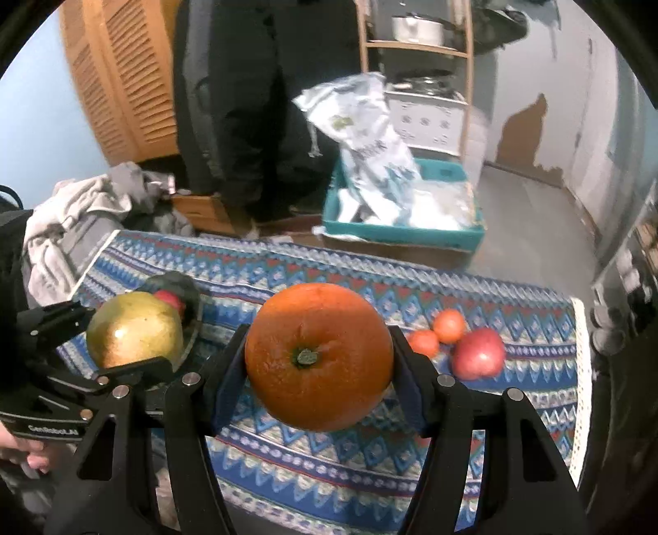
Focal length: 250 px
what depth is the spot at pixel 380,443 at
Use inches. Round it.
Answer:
10
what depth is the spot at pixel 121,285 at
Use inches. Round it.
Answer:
19
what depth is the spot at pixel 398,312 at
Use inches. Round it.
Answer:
14
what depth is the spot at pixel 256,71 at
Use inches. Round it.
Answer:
17
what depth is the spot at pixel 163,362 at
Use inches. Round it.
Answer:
5
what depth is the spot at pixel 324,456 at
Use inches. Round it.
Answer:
10
